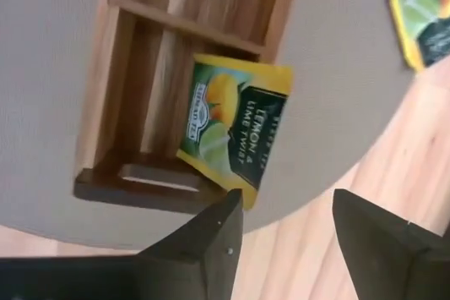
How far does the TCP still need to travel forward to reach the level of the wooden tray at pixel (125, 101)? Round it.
6 centimetres.
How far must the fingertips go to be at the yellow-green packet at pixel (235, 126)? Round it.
5 centimetres.
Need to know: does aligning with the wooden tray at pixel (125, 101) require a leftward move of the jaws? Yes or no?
Yes.
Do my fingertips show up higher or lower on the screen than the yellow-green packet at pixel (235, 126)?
Lower.
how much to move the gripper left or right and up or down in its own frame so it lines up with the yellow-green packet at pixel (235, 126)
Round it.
3 centimetres left, then 2 centimetres up.
